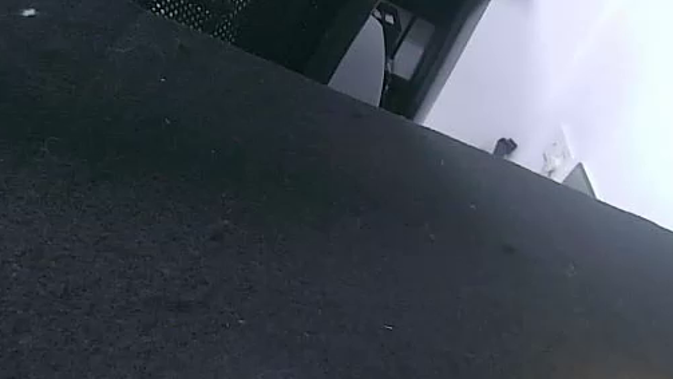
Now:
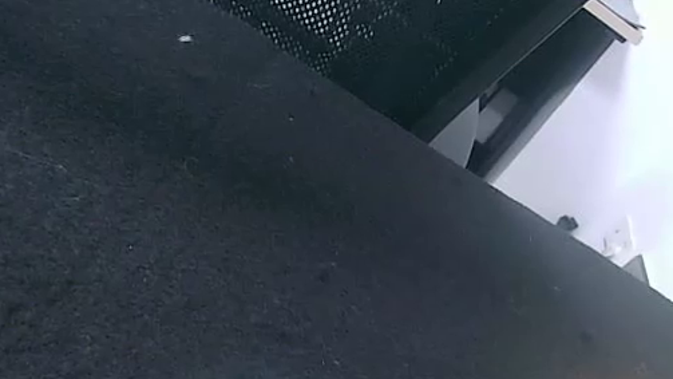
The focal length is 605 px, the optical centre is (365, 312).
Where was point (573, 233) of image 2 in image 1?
[510, 154]
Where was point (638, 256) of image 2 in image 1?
[578, 165]
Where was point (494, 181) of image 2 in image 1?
[424, 117]
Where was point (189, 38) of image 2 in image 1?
[33, 11]
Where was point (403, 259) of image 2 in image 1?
[306, 204]
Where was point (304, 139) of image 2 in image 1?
[179, 98]
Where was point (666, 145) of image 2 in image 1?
[588, 47]
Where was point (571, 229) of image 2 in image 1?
[511, 151]
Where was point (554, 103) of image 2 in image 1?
[470, 25]
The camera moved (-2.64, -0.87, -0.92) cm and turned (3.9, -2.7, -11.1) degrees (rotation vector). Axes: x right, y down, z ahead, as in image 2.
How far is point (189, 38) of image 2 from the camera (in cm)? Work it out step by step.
Same point in image 1: (33, 11)
Lens distortion: small
With the camera's turn undone = (33, 11) rotated by (-3.9, 2.7, 11.1) degrees = (135, 15)
Parallax in x = 135 - 189 = -54 px
Pixels from centre = 135 - 365 = -230 px
Depth = (focal length * move right - pixels from centre * move ahead) / parallax = (605 * (-2.64) - (-230) * (-0.92)) / (-54) = (-1597.2 - 211.6) / (-54) = -1808.8 / (-54) = 33.5 cm
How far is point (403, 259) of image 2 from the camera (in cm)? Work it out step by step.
Same point in image 1: (306, 204)
Lens distortion: small
With the camera's turn undone = (306, 204) rotated by (-3.9, 2.7, 11.1) degrees = (353, 240)
Parallax in x = 353 - 403 = -50 px
Pixels from centre = 353 - 365 = -12 px
Depth = (focal length * move right - pixels from centre * move ahead) / parallax = (605 * (-2.64) - (-12) * (-0.92)) / (-50) = (-1597.2 - 11.04) / (-50) = -1608.24 / (-50) = 32.2 cm
